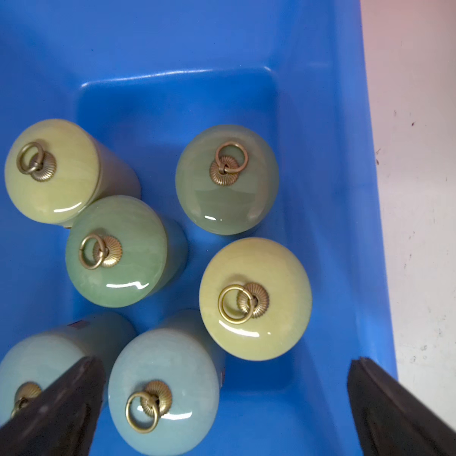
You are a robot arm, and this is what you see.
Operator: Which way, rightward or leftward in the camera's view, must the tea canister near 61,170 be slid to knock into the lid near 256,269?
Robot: Rightward.
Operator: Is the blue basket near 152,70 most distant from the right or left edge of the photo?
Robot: Right.
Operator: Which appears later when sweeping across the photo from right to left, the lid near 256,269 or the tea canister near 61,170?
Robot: The tea canister.
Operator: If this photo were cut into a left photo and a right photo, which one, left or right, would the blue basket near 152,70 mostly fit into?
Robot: Left.
